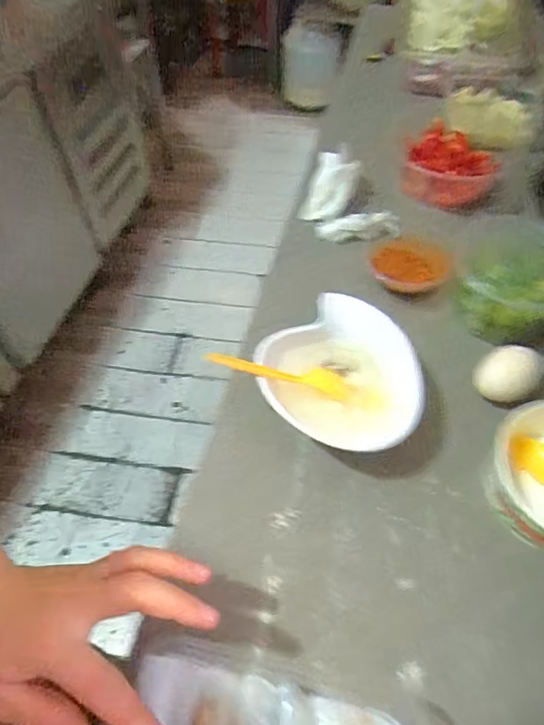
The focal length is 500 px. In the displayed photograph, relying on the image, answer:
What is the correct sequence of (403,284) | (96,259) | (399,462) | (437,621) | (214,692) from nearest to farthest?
(214,692), (437,621), (399,462), (403,284), (96,259)

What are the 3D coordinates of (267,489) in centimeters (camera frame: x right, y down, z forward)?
(-0.4, 9.8, 38.4)

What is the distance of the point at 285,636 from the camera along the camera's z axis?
32.8 centimetres

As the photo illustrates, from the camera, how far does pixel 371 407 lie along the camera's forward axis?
401mm

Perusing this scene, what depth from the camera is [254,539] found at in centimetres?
36.3

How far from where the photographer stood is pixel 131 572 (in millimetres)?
281

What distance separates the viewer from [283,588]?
1.128ft

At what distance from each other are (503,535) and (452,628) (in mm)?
75

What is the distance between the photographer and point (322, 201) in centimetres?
56.2

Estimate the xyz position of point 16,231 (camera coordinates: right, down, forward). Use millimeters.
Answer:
(-665, -341, 1296)

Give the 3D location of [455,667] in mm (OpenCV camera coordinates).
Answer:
(117, 194, 318)

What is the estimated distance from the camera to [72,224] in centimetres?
128.5

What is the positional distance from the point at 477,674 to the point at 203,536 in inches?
7.85

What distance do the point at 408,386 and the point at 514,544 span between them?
136 mm

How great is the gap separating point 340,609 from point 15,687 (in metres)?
0.196

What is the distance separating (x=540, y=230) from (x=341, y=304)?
181 mm

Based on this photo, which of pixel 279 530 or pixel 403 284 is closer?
pixel 279 530

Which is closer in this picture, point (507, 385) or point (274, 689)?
point (274, 689)

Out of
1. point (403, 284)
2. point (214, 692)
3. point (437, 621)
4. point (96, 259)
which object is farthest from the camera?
point (96, 259)

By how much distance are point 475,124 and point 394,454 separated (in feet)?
1.547

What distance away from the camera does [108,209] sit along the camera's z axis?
130.2cm

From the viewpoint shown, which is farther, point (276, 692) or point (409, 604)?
point (409, 604)

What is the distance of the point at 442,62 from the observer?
69.9 centimetres
